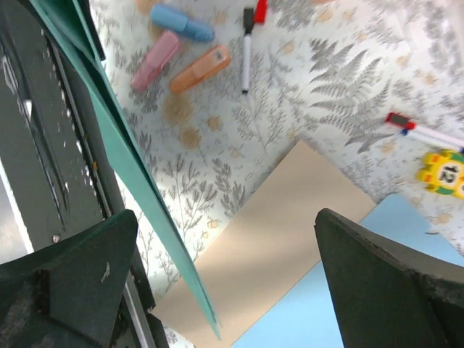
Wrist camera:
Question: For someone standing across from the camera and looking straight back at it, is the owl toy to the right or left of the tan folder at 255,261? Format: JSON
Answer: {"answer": "left"}

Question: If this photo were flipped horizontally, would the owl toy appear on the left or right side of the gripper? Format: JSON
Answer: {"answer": "left"}

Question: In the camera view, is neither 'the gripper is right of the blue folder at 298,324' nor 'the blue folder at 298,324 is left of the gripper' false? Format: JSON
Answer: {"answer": "no"}

